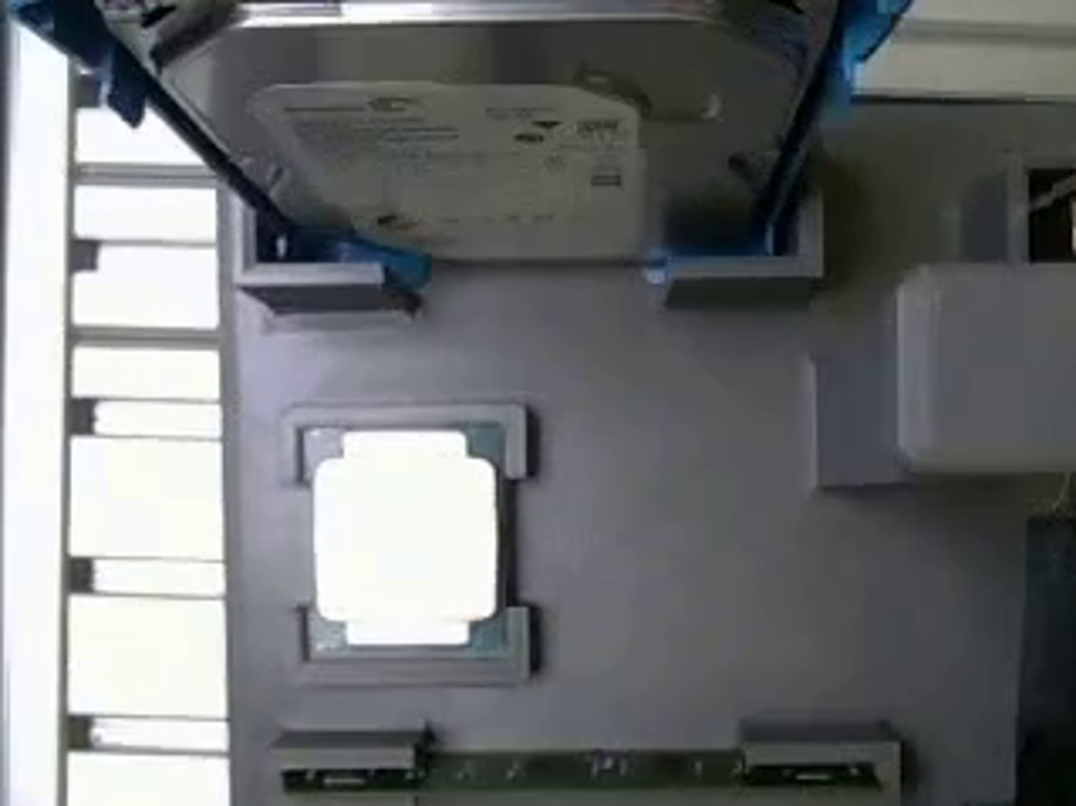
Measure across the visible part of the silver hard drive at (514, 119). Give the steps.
True size ≈ 9.7 cm
Edges: (222, 142), (811, 96)
Apparent size = √((811 − 222)² + (142 − 96)²) = 591 px
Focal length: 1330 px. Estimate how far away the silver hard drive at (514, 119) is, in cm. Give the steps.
Distance from the camera = focal length × true size ÷ apparent size = 1330 × 9.7 ÷ 591 = 21.8 cm
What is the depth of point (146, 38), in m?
0.186
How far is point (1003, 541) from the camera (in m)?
0.318
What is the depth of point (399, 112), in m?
0.210
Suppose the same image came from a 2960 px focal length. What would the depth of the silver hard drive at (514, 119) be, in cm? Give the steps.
Distance from the camera = focal length × true size ÷ apparent size = 2960 × 9.7 ÷ 591 = 48.6 cm
